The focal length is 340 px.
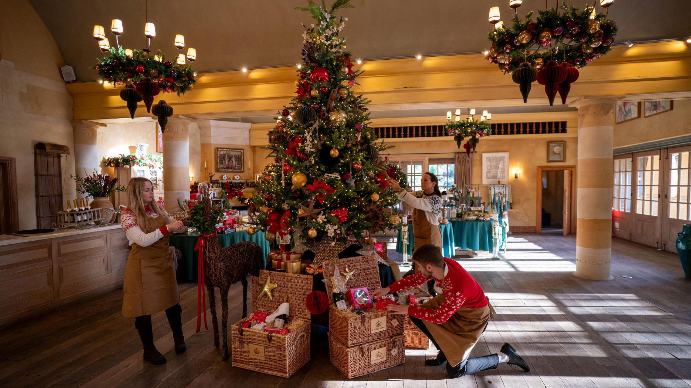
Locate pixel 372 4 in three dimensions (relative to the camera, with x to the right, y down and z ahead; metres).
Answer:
(0.44, -3.02, 5.47)

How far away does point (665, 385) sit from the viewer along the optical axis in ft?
8.72

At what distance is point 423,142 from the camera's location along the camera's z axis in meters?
11.5

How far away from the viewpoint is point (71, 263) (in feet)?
14.9

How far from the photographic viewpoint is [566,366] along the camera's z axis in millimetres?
2945

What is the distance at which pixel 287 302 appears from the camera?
2979 millimetres

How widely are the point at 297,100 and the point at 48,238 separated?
361 centimetres

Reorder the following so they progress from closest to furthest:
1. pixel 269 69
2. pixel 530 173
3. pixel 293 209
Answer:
pixel 293 209, pixel 269 69, pixel 530 173

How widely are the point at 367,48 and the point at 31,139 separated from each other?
710 centimetres

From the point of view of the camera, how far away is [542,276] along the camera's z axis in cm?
589

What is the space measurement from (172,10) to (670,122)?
1030 cm

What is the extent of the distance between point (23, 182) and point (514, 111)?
41.4 ft

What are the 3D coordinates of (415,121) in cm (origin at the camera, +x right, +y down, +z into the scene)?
(231, -238, 1129)

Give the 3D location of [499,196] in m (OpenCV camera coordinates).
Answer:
(4.95, 0.10, 11.03)

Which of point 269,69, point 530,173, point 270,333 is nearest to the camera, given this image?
point 270,333

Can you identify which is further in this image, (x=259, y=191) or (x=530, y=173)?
(x=530, y=173)

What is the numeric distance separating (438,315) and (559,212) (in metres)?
13.3

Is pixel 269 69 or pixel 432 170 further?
pixel 432 170

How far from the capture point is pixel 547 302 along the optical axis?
15.0 ft

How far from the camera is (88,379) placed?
2.79 m

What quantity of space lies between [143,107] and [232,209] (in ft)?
10.3

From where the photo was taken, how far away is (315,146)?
3.32 meters

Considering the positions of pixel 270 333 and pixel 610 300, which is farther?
pixel 610 300
